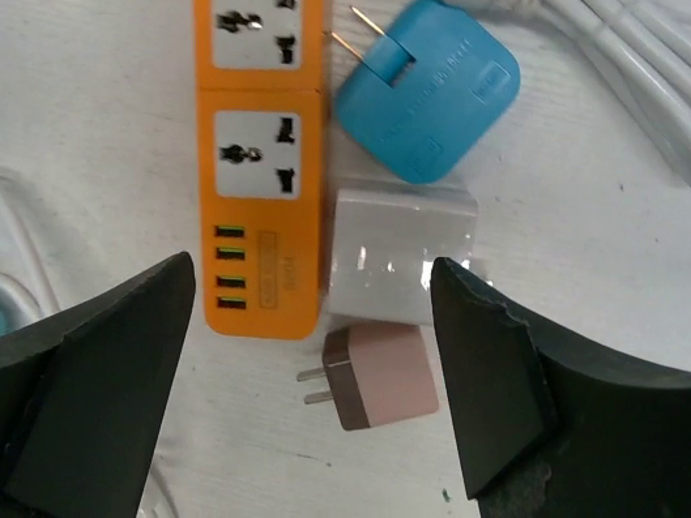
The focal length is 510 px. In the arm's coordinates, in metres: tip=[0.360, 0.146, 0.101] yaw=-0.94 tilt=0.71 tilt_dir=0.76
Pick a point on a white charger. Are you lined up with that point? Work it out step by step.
White charger: at (393, 230)
Where the gripper would land if it went straight down: (333, 227)
Error right in the image: about 0.024 m
Error up in the image: about -0.001 m
Image right, in the arm's axes = (cos(yaw), sin(yaw)) = (cos(-0.94), sin(-0.94)) = (0.590, -0.808)
Image up, in the arm's axes = (-sin(yaw), cos(yaw)) = (0.808, 0.590)
Move = error right * image right + error up * image up = 0.024 * (0.590, -0.808) + (-0.001) * (0.808, 0.590) = (0.013, -0.020) m
Target = tip + move = (0.360, 0.146) + (0.013, -0.020) = (0.373, 0.126) m
Distance to move = sqrt(0.013^2 + (-0.020)^2) = 0.024 m
Lined up (within 0.02 m)? 0.024 >= 0.02, so no
